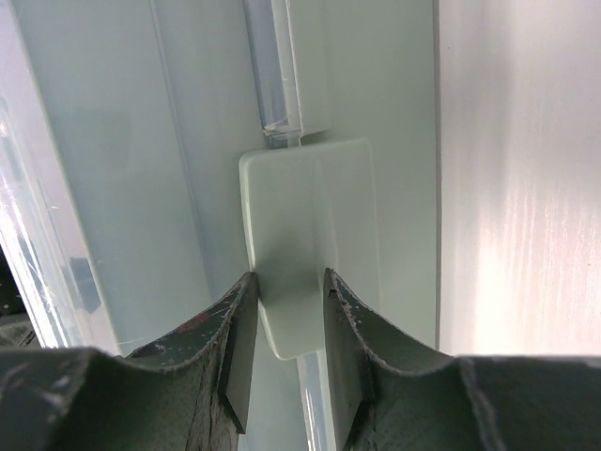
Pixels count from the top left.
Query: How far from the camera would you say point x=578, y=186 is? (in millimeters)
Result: 161
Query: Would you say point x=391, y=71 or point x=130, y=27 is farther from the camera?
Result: point x=391, y=71
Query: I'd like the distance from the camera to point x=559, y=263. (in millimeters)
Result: 176
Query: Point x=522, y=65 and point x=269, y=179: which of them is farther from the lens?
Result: point x=522, y=65
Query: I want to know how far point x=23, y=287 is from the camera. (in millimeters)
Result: 143
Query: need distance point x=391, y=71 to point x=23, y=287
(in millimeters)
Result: 183
